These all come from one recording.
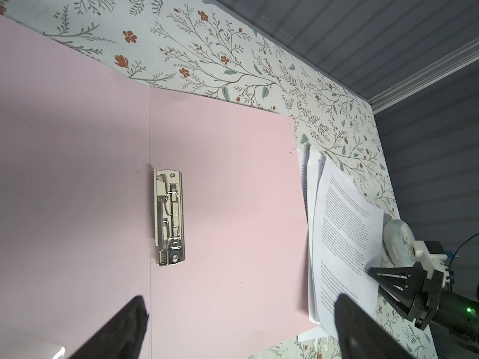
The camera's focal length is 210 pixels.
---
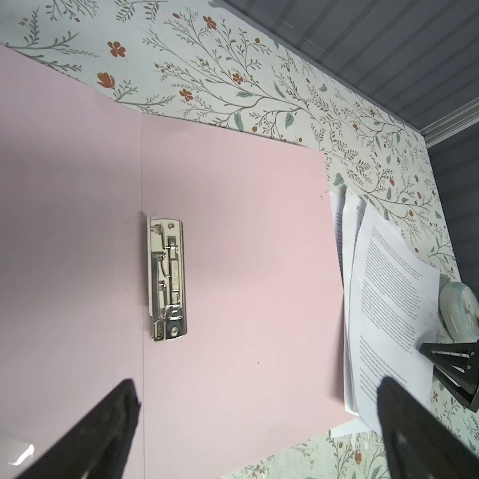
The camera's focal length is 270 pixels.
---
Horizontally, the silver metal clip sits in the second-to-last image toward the left.
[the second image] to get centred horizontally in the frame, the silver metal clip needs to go right.
